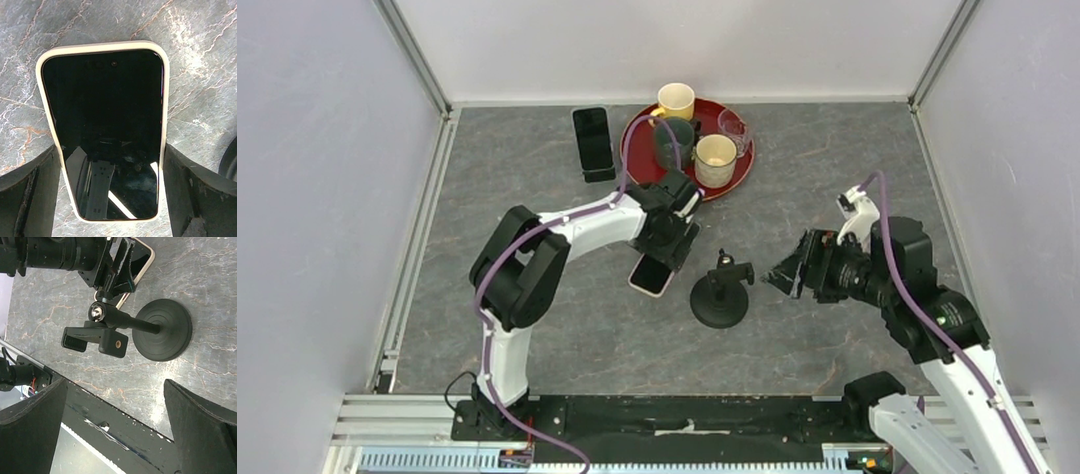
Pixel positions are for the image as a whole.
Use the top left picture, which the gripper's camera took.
true width of the phone located at (103, 117) = 76mm
